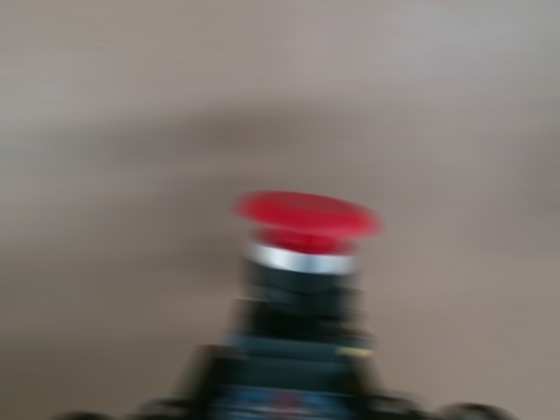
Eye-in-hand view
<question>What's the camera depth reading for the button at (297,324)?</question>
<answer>5.2 in.</answer>
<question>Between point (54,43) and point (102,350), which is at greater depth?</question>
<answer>Point (102,350).</answer>
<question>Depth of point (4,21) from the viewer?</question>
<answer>12.0 in.</answer>
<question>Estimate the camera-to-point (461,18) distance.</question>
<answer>10.5 in.</answer>
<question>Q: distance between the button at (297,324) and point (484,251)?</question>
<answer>8.7 in.</answer>
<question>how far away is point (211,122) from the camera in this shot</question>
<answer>12.0 in.</answer>
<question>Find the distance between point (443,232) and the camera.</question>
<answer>12.0 in.</answer>
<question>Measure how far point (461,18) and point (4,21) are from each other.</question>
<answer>11.5 in.</answer>
